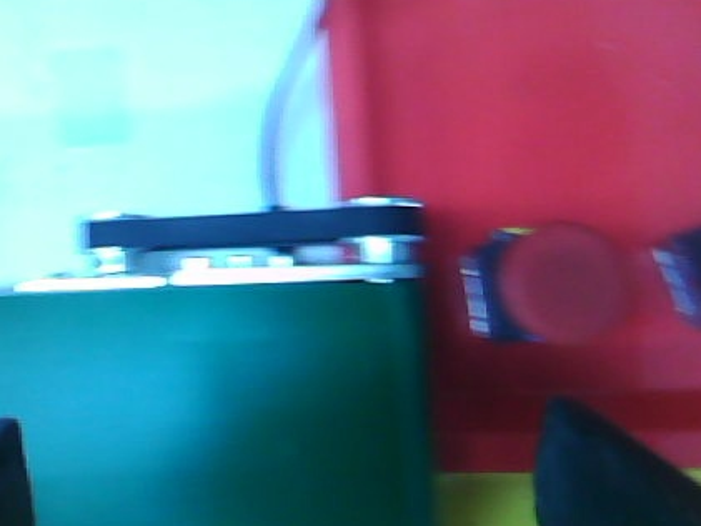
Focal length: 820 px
In the real world, how wide is the red button @ (563, 275) in inches? Reply in plain English. -> I'd say 1.5 in.
